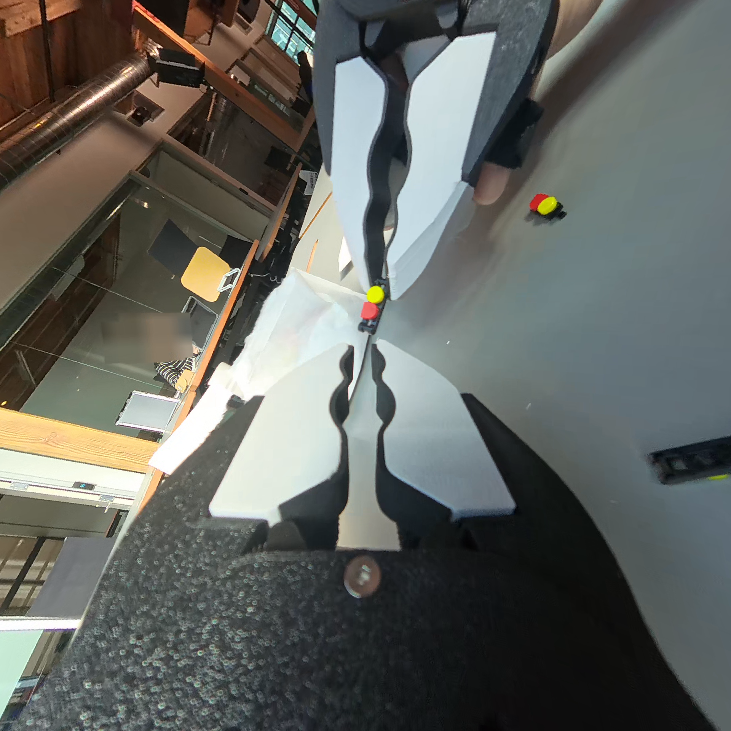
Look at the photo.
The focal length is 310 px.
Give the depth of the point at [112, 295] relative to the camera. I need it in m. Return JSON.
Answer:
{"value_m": 3.599}
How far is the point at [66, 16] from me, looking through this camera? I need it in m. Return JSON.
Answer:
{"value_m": 3.457}
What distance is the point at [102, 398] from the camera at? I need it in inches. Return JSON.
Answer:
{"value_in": 123.8}
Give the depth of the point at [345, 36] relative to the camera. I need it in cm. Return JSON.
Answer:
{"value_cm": 12.2}
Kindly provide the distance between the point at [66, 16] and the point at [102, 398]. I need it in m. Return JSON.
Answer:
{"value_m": 4.328}
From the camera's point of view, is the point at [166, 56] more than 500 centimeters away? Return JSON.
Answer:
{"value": false}
